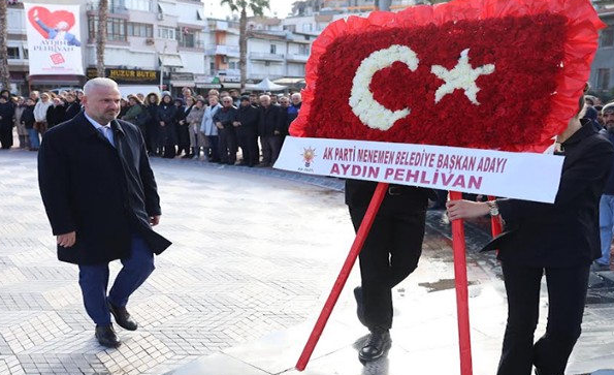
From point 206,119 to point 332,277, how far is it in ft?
34.3

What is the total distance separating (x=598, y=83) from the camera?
133ft

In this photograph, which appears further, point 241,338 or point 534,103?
point 241,338

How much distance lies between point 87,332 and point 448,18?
329 centimetres

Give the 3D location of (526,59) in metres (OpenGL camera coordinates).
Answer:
(1.03, 0.60, -2.92)

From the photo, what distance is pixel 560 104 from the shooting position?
287 centimetres

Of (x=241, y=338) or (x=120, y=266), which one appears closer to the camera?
(x=241, y=338)

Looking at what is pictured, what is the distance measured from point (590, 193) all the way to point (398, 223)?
1.16m

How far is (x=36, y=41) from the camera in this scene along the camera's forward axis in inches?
782

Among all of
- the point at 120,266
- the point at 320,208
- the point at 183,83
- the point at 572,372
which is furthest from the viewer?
the point at 183,83

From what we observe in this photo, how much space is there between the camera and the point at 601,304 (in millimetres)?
5240

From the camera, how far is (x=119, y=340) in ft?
14.0

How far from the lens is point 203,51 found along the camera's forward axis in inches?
2403

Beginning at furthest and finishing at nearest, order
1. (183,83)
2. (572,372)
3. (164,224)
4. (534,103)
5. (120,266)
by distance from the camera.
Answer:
(183,83) > (164,224) > (120,266) > (572,372) > (534,103)

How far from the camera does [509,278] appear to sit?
3.27m

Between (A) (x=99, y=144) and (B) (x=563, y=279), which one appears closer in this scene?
(B) (x=563, y=279)

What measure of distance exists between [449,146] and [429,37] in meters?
0.62

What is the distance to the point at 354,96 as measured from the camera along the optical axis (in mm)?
3593

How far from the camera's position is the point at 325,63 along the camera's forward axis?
3.80 metres

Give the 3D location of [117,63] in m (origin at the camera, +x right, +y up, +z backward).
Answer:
(-15.97, 10.41, -50.95)

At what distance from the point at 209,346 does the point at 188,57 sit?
5722 cm

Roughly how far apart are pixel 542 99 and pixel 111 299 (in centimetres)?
314

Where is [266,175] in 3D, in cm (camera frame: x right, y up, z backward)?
(-92, 28, -1391)
